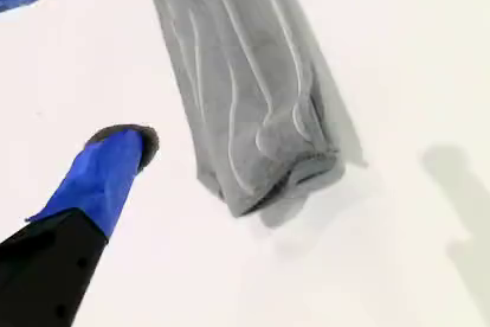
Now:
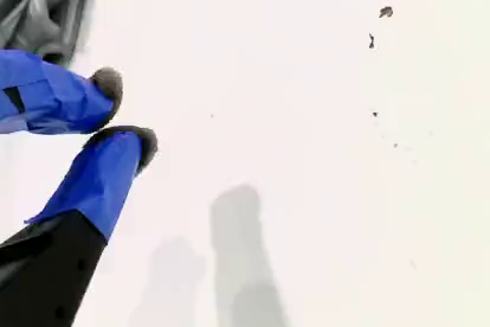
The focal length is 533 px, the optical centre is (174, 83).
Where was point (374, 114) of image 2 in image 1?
out of view
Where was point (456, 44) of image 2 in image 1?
out of view
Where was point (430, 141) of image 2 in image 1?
out of view
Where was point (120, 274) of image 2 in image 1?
out of view
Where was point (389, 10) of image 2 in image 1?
out of view
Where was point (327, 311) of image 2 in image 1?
out of view
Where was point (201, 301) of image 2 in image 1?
out of view
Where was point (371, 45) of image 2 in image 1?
out of view
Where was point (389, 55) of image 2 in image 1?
out of view
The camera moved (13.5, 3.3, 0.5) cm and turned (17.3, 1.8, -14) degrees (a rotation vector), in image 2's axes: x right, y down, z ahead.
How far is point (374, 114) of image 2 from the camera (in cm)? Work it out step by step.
Same point in image 1: out of view, so can't triangulate
Depth by eye ≈ 13.4 cm
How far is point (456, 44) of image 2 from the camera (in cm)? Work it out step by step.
Same point in image 1: out of view, so can't triangulate
Depth by eye ≈ 12.4 cm
